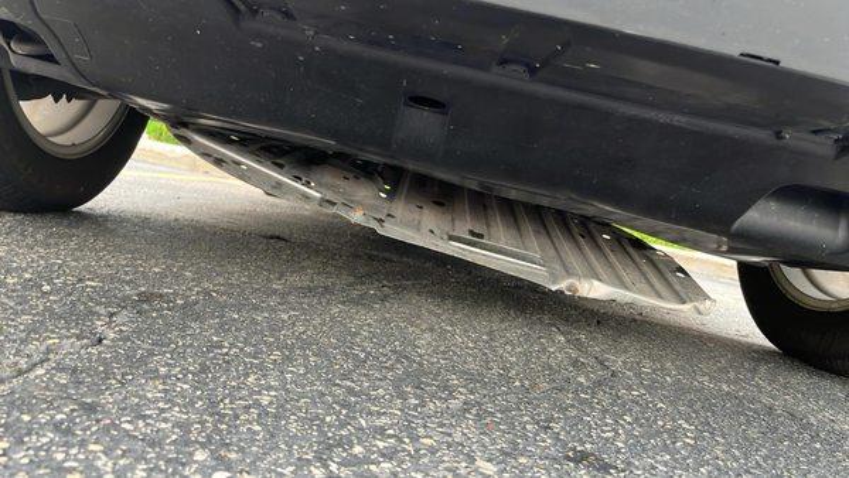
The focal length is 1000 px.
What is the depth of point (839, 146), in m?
1.984
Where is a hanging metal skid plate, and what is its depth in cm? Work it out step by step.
Position in the image: (463, 222)
Opposite edges: (178, 133), (709, 299)
Size in pixels = sqrt((709 - 178)^2 + (299 - 133)^2) = 556 px
Actual size ≈ 130.0 cm
Distance from the camera = focal length * actual size / size in pixels = 1000 * 130.0 / 556 = 233.8 cm
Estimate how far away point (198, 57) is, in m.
2.023
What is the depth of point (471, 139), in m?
2.040
